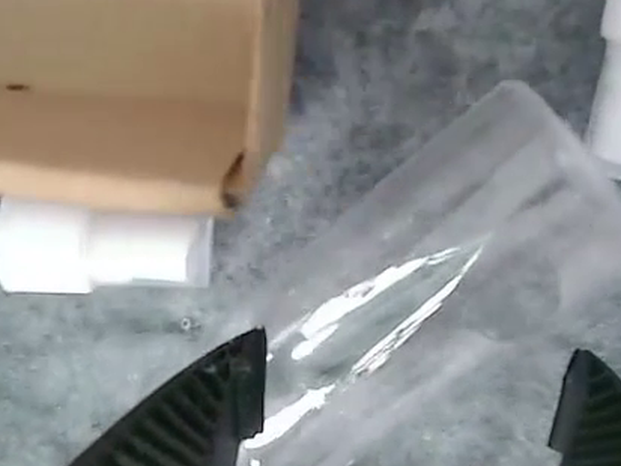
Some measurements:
[request] Find the depth of the spot at (426, 454).
[reply] Approx. 172 mm
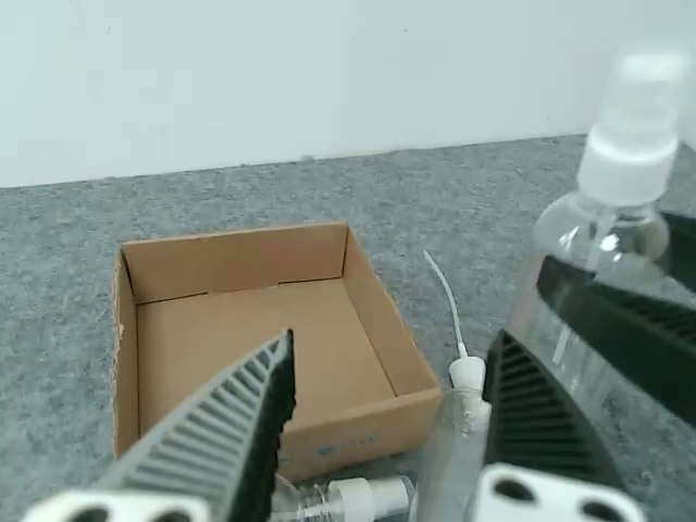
[request] Find the depth of the spot at (681, 143).
[reply] Approx. 698 mm
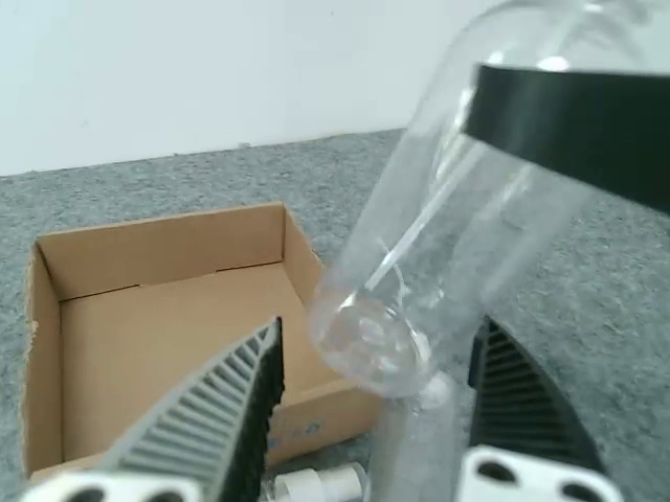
[request] Find the depth of the spot at (32, 474).
[reply] Approx. 180 mm
